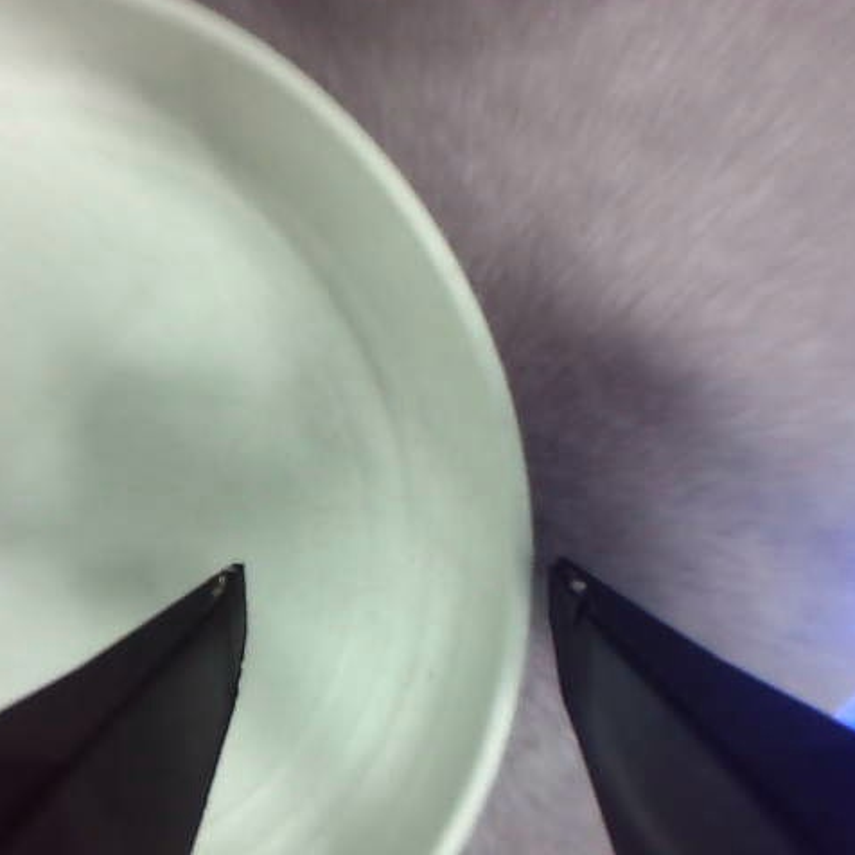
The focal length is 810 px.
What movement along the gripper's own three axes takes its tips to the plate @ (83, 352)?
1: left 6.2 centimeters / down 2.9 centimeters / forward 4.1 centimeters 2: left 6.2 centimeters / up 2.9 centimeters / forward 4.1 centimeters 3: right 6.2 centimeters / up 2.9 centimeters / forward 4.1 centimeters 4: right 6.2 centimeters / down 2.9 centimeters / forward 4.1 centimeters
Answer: 2: left 6.2 centimeters / up 2.9 centimeters / forward 4.1 centimeters
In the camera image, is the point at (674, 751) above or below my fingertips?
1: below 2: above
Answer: 1: below
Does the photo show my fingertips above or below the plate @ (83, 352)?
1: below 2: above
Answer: 1: below
